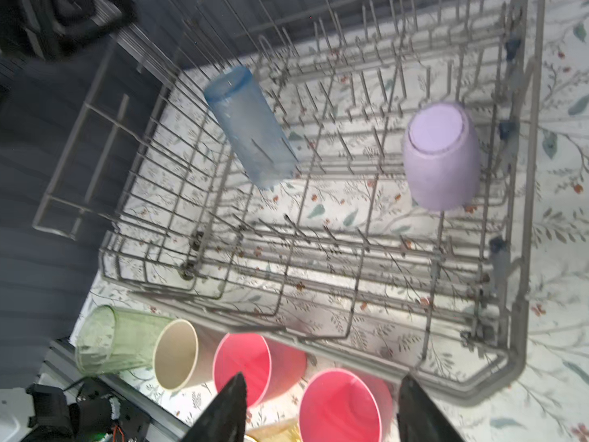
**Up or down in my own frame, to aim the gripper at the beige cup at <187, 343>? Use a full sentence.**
In the tool frame, the vertical direction toward the beige cup at <187, 343> is down.

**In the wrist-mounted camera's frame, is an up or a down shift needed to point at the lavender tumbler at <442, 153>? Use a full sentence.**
For pointing at the lavender tumbler at <442, 153>, the required shift in the wrist image is up.

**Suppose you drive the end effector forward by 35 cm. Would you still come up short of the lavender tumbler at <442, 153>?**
No

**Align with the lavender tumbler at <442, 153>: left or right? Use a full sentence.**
Relative to my fingers, the lavender tumbler at <442, 153> is on my right.

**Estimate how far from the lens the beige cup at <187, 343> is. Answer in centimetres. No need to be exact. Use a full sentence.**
From the lens, the beige cup at <187, 343> is about 38 cm away.

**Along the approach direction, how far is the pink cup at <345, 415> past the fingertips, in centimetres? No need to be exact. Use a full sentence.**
Counting only the direction the gripper points, the pink cup at <345, 415> is ahead of the jaw tips by 14 cm.

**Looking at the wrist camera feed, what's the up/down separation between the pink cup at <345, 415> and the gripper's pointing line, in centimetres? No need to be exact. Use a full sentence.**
In the eye-in-hand camera, the up/down gap between the gripper's aim and the pink cup at <345, 415> is 23 cm down.

